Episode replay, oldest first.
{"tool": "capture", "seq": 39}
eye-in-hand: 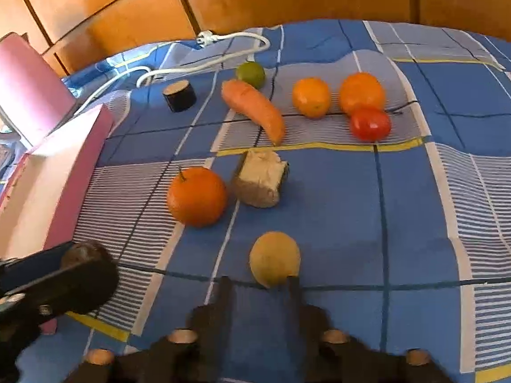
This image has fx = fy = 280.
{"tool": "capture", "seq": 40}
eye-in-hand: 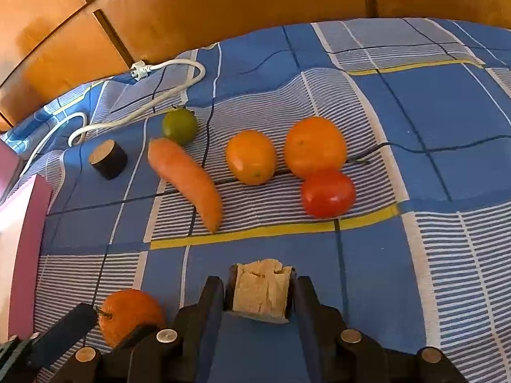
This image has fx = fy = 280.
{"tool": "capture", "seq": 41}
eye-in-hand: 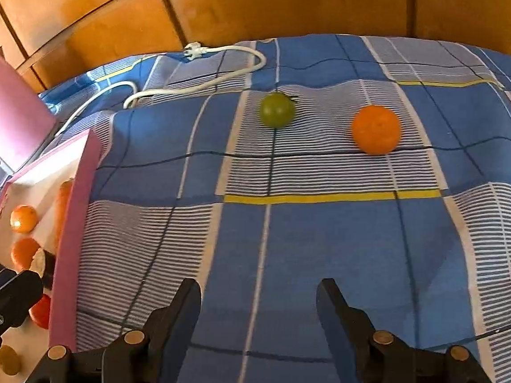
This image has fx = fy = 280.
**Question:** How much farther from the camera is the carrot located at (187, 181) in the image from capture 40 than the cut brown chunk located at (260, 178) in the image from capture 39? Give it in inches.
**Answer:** 1.0 inches

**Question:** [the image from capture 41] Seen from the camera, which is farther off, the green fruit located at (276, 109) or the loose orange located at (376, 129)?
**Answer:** The green fruit

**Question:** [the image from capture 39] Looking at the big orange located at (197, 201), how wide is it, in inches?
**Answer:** 1.5 inches

